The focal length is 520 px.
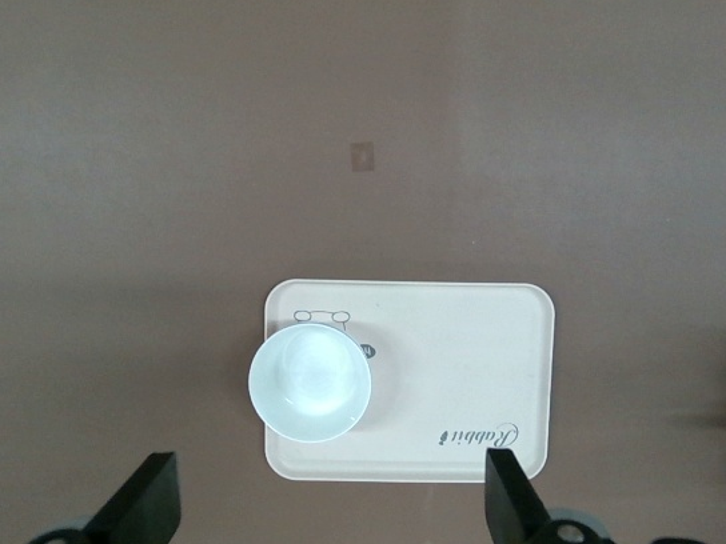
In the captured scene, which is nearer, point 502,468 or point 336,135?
point 502,468

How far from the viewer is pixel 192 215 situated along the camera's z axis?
546 mm

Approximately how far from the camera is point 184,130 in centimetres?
53.7

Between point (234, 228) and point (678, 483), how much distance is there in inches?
22.24

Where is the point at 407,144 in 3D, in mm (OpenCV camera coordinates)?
(46, -133, 537)

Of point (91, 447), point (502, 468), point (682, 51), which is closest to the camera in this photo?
point (502, 468)

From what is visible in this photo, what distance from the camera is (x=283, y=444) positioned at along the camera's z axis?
1.867 ft

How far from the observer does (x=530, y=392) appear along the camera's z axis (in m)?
0.56

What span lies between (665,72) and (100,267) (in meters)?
0.63

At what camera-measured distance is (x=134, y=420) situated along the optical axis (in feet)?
1.87

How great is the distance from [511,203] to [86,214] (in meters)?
0.45

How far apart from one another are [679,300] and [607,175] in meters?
0.16

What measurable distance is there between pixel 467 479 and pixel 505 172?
1.102 feet

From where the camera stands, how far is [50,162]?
0.54 m

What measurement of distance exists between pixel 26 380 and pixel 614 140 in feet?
2.24

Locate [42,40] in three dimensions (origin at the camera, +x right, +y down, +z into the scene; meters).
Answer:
(-0.331, -0.239, 0.528)

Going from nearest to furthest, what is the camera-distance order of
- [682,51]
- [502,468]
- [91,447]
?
[502,468] < [682,51] < [91,447]

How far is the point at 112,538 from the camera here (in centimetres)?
11.5

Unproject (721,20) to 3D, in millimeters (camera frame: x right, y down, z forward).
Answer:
(369, -259, 521)

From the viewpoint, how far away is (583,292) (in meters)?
0.55

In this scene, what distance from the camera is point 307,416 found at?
1.778 feet

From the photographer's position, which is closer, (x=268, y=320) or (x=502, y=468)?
(x=502, y=468)
